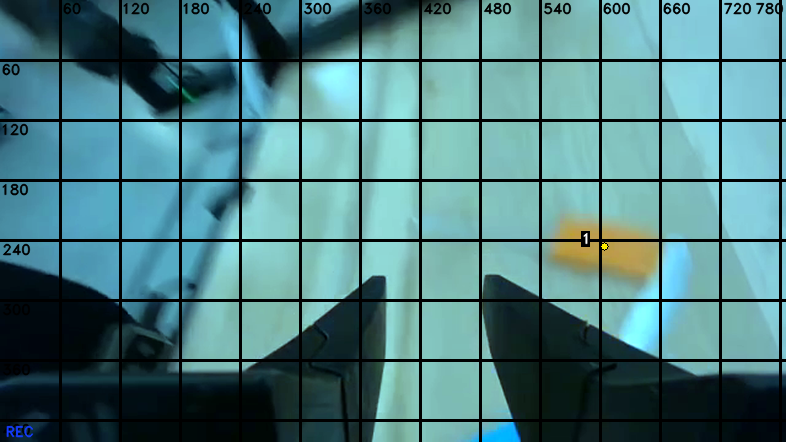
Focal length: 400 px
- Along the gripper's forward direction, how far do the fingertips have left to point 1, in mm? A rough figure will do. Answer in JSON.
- {"answer_mm": 122}
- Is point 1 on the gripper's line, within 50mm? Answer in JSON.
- {"answer": false}
